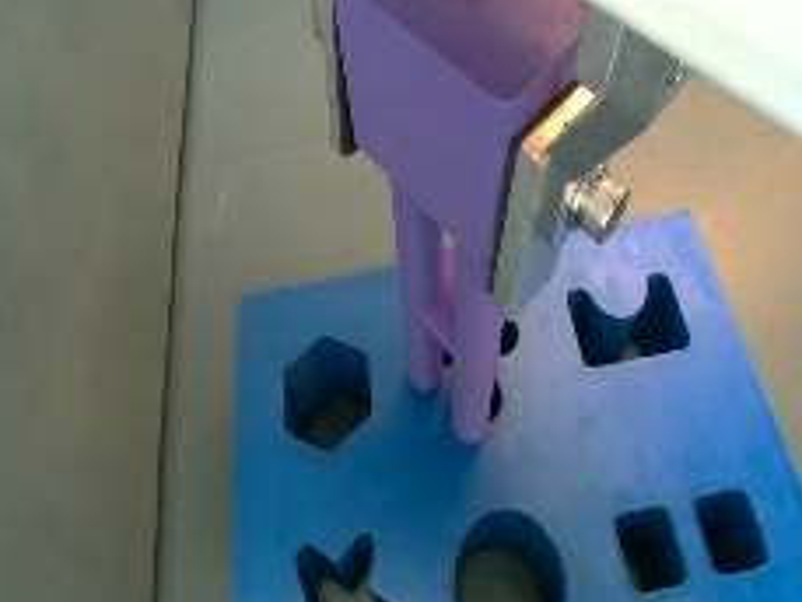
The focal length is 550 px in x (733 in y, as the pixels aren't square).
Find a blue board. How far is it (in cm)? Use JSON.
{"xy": [635, 460], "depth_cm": 22.6}
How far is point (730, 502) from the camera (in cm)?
22.5
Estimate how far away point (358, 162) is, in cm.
36.8
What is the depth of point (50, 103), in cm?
31.0
